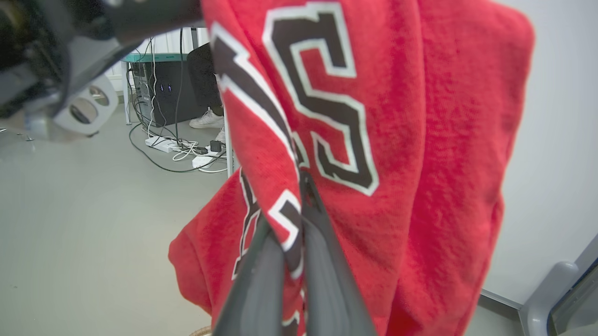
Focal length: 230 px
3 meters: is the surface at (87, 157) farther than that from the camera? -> No
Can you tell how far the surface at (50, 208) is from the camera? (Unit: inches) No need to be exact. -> 34 inches
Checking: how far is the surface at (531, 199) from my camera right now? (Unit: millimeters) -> 463 millimeters
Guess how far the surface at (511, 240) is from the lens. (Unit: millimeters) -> 509 millimeters
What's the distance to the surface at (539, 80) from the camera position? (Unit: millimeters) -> 394 millimeters
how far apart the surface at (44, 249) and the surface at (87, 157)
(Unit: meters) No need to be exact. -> 0.73 meters
